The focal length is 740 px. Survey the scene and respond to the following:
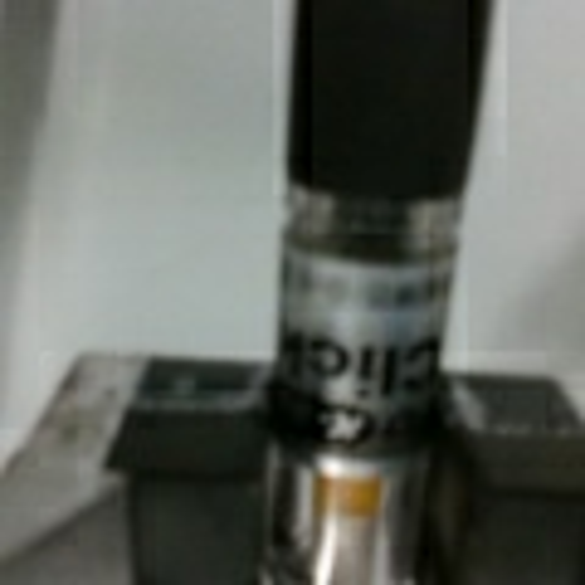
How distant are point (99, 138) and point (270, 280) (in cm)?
6.4

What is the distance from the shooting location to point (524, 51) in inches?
7.70

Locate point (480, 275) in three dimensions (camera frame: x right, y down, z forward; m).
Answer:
(0.051, -0.013, 0.231)

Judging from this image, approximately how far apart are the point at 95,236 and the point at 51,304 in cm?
3.0

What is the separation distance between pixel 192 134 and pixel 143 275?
49 millimetres

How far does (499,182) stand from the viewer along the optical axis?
0.215m

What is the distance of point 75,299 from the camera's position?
235 mm

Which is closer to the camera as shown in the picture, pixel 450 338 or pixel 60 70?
pixel 60 70

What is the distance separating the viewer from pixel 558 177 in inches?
8.44

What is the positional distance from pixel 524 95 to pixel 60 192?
133mm

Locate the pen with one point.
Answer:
[368, 353]

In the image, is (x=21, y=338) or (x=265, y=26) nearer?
(x=265, y=26)

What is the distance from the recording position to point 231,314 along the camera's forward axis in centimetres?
23.8

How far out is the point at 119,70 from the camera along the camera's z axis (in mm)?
199

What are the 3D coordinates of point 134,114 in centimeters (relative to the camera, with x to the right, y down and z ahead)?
(-5.0, -5.5, 20.5)

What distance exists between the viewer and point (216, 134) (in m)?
0.208

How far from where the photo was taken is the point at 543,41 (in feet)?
0.637
